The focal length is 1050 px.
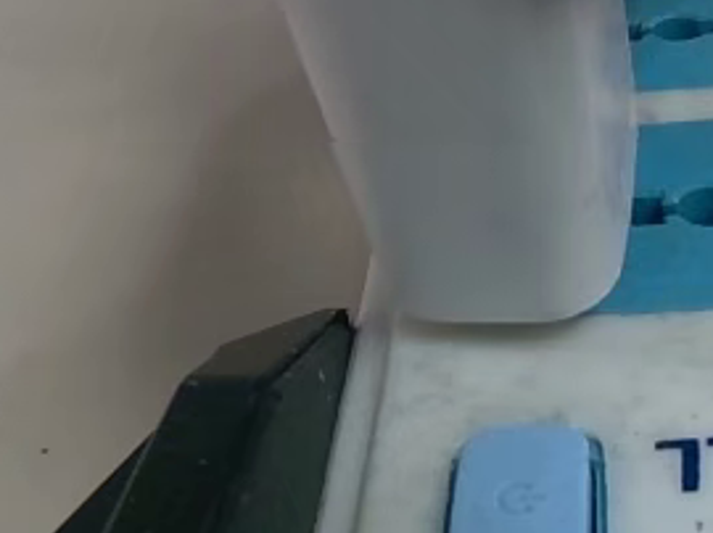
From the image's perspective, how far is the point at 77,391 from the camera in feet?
0.49

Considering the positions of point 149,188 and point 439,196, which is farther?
point 149,188

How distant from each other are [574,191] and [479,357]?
0.070ft

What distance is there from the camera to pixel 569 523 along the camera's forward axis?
75 millimetres

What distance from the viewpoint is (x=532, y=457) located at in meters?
0.08

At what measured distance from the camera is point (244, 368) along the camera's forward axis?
0.287 ft

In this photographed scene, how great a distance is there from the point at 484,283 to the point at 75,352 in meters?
0.08

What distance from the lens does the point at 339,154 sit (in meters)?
0.08

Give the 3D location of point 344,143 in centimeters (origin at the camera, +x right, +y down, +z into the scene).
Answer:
(-0.1, -0.9, 8.1)

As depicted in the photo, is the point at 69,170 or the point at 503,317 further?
the point at 69,170

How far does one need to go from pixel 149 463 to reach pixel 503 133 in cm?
3.5

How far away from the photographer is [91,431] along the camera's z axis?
5.61 inches

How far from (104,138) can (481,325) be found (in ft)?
0.39

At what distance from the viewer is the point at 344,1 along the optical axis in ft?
0.23

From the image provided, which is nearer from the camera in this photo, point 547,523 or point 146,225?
point 547,523

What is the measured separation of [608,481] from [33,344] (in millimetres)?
101

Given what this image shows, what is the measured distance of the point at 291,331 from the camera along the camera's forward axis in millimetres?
97

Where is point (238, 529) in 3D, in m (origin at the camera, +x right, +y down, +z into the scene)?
(-0.008, 0.018, 0.072)

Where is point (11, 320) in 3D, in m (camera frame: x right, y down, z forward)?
(-0.049, 0.008, 0.162)

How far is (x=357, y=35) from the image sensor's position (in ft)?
0.23

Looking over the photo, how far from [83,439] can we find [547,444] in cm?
7.9
